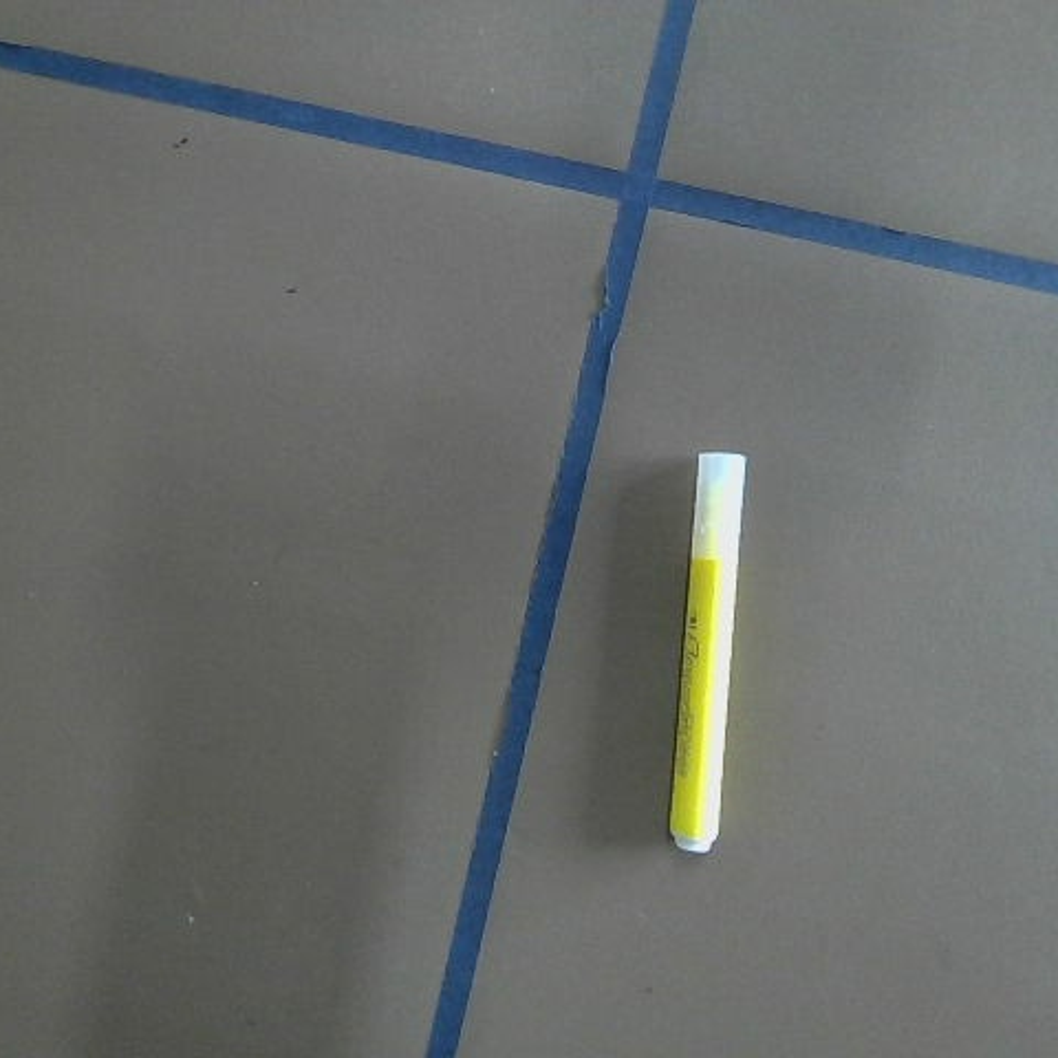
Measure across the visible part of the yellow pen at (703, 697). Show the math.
Actual size ≈ 13.4 cm
Opposite edges: (692, 851), (721, 453)
Size in pixels = √((721 - 692)² + (851 - 453)²) = 399 px
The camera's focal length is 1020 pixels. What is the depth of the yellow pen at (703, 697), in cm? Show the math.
Depth = focal length × actual size / size in pixels = 1020 × 13.4 / 399 = 34.3 cm
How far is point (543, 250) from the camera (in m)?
0.356
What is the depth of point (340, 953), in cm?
35.3
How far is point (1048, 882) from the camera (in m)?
0.350
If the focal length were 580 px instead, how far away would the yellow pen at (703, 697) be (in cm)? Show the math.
Depth = focal length × actual size / size in pixels = 580 × 13.4 / 399 = 19.5 cm
